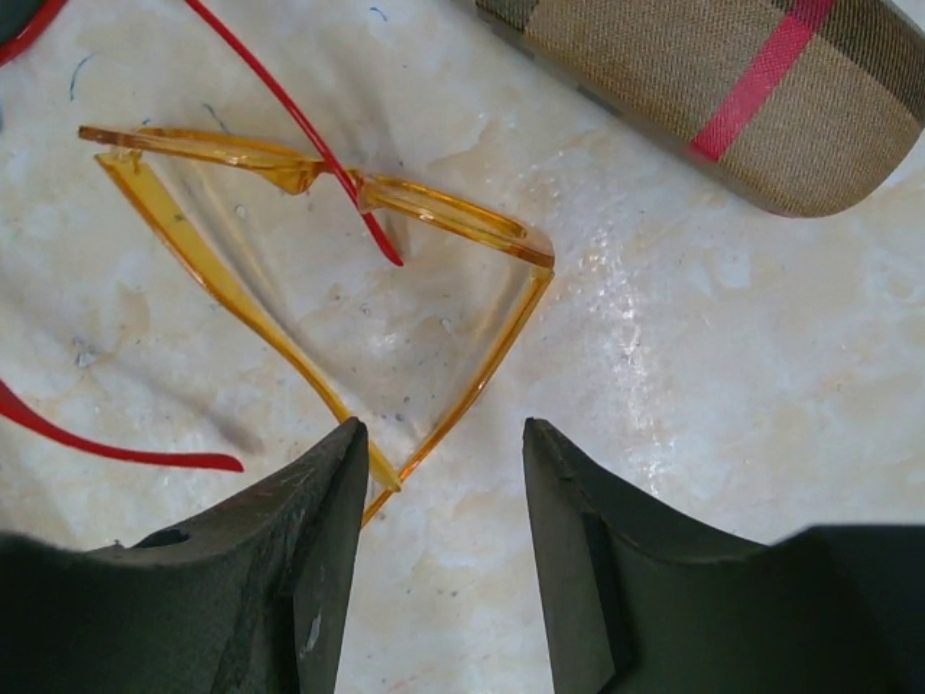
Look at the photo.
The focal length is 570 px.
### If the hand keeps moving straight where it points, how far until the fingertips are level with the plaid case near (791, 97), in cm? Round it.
About 7 centimeters.

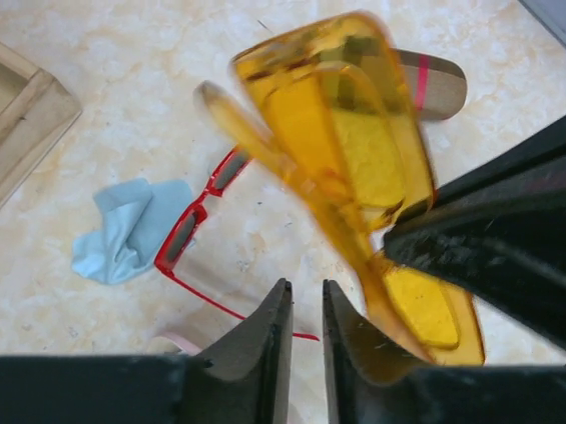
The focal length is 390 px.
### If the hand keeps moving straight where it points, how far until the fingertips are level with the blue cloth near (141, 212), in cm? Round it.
About 16 centimeters.

